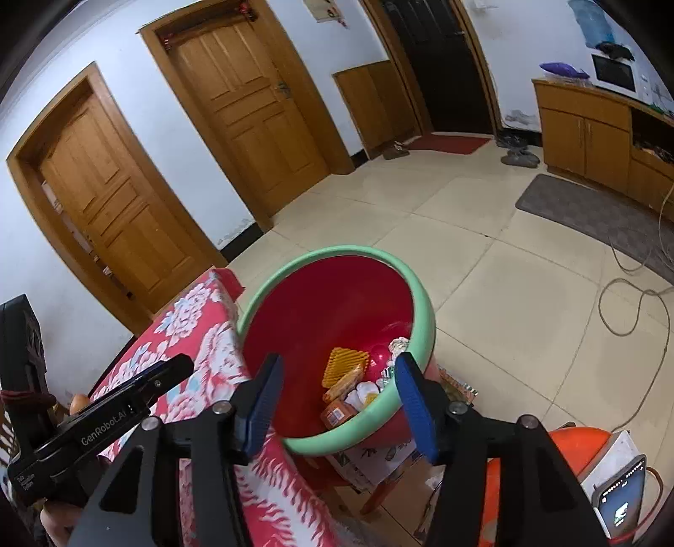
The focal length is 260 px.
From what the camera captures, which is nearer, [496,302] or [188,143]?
[496,302]

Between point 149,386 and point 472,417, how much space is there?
172 millimetres

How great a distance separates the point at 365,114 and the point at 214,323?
2285mm

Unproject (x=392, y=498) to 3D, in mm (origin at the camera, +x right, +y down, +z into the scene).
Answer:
(136, 515, 484)

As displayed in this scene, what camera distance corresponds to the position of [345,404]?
0.392 metres

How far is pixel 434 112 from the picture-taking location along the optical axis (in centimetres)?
200.4

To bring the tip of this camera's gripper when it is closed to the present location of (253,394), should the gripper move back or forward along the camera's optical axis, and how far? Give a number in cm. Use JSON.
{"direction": "back", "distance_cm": 4.5}

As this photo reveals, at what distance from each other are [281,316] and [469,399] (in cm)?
33.1

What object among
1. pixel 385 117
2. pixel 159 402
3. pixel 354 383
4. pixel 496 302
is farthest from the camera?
pixel 385 117

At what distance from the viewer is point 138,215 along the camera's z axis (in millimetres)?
1466

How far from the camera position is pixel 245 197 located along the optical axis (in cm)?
171.0

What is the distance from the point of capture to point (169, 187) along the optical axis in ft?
4.442

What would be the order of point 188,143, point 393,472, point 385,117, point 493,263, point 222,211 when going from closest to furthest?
point 393,472, point 493,263, point 188,143, point 222,211, point 385,117

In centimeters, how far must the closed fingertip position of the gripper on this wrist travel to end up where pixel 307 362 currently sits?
30.7

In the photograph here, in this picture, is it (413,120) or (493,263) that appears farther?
(413,120)

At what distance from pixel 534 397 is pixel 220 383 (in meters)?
0.720

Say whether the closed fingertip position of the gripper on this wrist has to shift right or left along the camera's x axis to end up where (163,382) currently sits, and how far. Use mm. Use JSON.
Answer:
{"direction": "left", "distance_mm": 119}

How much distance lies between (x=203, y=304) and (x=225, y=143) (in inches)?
71.66

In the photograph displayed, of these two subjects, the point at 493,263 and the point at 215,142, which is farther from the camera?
the point at 215,142

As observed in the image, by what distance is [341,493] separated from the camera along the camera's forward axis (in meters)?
0.502

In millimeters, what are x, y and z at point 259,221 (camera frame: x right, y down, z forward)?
(-592, -535, 1845)

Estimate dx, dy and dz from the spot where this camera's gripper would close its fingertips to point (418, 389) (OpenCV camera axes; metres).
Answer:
(0.029, 0.000, -0.040)

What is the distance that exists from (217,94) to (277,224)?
121.2 cm

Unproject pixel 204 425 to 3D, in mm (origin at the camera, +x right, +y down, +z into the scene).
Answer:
(-42, 42, 66)

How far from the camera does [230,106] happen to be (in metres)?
1.488

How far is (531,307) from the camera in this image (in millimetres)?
668

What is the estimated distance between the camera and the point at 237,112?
154.7cm
